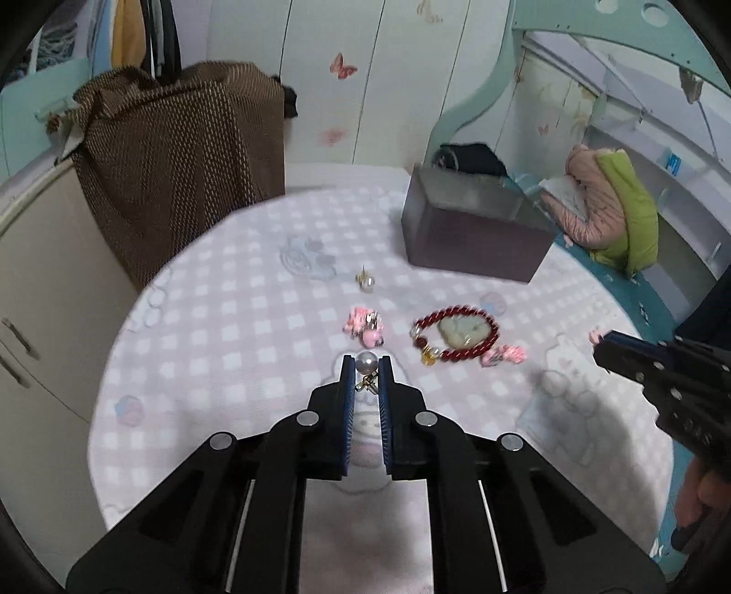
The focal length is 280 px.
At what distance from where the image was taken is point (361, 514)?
0.112 metres

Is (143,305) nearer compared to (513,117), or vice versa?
(143,305)

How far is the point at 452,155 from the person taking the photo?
111.3 cm

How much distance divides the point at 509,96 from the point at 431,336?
5.215ft

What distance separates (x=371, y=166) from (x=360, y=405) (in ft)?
4.379

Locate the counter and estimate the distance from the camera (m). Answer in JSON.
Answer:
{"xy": [219, 347], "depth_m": 0.169}

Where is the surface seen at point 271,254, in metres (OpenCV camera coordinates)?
(-0.086, -0.036, 0.243)

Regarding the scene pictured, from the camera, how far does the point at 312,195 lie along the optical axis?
1.080 ft

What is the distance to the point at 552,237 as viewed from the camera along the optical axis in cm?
22.6

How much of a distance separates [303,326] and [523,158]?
1773mm

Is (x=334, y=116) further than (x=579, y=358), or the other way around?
(x=334, y=116)

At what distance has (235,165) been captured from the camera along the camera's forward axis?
1.642 feet

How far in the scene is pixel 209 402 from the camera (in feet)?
0.462

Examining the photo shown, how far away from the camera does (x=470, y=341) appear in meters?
0.198

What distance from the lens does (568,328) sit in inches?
9.03

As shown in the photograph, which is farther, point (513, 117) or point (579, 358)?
point (513, 117)

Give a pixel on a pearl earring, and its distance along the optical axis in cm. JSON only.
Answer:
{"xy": [366, 363], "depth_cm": 12.6}

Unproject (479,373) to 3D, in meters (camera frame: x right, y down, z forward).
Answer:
(0.082, 0.057, 0.185)

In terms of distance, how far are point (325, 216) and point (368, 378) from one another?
0.718 ft
